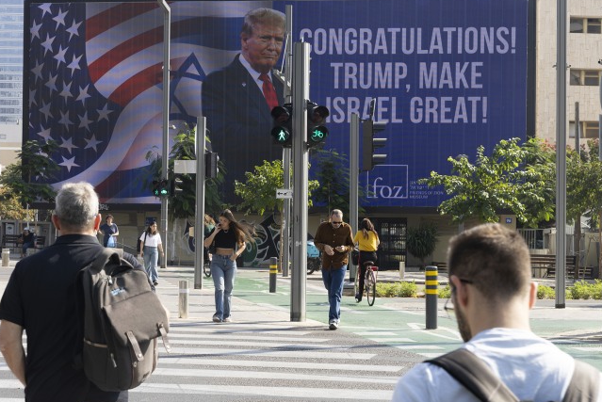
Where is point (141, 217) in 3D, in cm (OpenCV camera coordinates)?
(-823, 88, 5887)

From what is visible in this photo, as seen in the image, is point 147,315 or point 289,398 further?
point 289,398

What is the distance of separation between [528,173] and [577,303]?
17498 millimetres

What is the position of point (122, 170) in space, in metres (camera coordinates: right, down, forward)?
(-9.01, -1.52, 57.37)

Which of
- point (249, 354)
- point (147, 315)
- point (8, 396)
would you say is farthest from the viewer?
point (249, 354)

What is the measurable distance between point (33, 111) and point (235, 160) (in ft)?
35.0

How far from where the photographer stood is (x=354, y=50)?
5672 cm

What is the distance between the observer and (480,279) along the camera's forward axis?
265 cm

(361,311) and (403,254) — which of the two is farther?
(403,254)

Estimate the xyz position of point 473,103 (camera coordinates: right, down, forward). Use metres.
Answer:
(8.48, -4.82, 55.88)

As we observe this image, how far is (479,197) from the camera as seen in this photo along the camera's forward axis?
127ft

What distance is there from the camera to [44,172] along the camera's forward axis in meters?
55.6

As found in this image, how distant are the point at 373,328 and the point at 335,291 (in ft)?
4.44

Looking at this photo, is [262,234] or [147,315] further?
[262,234]

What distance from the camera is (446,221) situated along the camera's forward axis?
2278 inches

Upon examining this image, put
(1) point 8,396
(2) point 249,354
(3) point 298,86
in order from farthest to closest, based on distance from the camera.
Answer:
(3) point 298,86
(2) point 249,354
(1) point 8,396

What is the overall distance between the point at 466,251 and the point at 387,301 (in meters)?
23.0

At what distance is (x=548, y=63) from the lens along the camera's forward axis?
66341mm

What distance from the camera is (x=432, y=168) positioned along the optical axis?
56.0 metres

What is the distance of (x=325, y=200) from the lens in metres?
51.5

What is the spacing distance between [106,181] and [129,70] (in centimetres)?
577

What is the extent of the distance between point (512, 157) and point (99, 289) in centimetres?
3567

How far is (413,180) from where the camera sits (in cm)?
5601
